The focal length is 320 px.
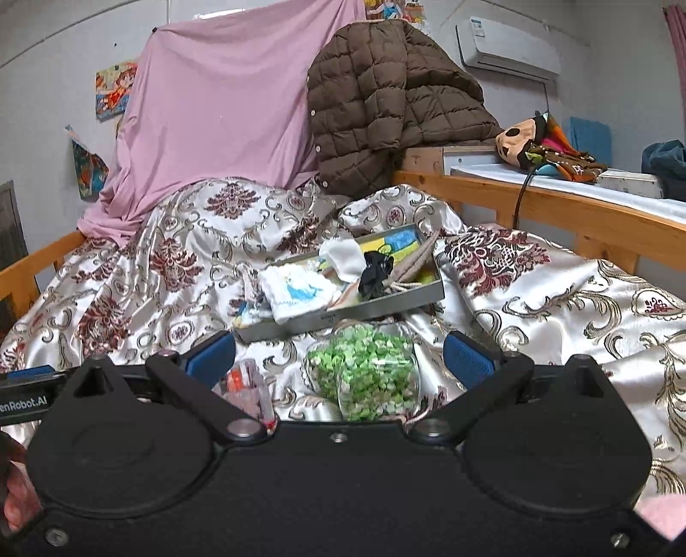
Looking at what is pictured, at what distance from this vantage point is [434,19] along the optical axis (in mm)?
1702

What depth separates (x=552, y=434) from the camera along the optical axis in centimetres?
4.9

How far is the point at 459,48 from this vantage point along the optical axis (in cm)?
184.2

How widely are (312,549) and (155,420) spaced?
4.2cm

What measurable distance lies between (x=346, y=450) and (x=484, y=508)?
28 millimetres

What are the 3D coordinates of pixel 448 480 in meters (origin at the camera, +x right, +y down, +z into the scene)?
(0.018, 0.034, 0.045)

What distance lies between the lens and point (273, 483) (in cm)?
4.5

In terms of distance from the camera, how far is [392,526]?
0.036 meters

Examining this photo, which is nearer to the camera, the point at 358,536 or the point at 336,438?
the point at 358,536

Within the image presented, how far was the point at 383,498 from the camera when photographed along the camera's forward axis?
0.138 ft

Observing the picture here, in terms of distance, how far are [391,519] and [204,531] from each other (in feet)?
0.093

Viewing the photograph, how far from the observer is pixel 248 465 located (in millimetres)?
48

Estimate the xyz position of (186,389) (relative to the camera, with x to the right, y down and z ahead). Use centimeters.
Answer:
(-4.1, 2.8, 7.1)

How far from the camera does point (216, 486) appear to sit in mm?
42

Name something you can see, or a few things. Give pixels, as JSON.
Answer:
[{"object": "green-filled bag", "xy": [365, 370]}]
